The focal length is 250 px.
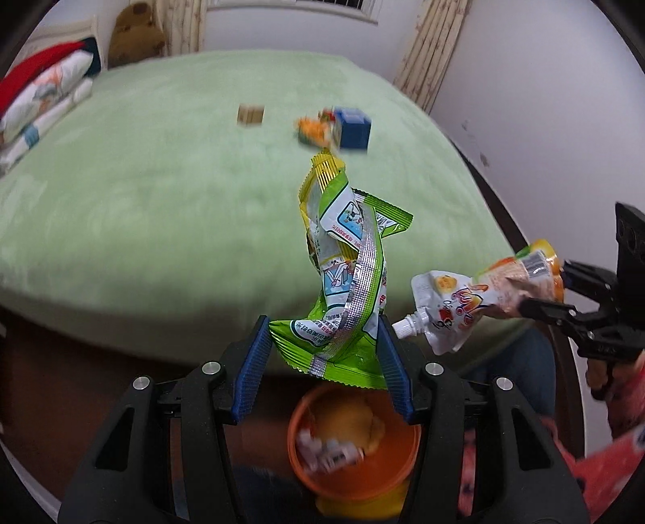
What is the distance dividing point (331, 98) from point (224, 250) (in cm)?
54.1

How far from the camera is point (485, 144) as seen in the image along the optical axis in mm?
1439

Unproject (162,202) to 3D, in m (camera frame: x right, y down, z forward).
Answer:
(-0.184, -0.068, 0.235)

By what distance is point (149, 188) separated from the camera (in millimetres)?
245

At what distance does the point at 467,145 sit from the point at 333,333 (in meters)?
2.173

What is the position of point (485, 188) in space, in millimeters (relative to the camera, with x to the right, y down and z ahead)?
(1159, -529, 1452)

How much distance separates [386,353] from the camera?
93 millimetres

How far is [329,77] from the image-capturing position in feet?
2.344

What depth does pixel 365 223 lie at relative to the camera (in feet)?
0.392

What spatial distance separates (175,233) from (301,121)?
0.913ft

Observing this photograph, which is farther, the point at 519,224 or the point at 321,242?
the point at 519,224

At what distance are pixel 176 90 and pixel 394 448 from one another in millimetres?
1065

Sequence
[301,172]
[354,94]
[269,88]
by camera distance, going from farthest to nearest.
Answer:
[354,94], [269,88], [301,172]

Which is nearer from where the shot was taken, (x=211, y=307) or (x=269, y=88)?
(x=211, y=307)

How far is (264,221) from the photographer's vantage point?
0.795ft

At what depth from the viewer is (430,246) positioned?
267mm

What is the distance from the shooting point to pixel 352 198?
0.121 meters

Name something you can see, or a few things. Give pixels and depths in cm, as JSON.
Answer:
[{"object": "pouch", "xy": [476, 302], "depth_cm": 16.5}, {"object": "orange bin", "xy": [306, 451], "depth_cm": 40.4}, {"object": "orange wrapper", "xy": [312, 129], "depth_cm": 34.6}, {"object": "green bed", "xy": [161, 193], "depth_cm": 24.2}, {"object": "small brown box", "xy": [250, 115], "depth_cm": 36.5}, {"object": "blue box", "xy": [352, 127], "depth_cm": 33.2}]
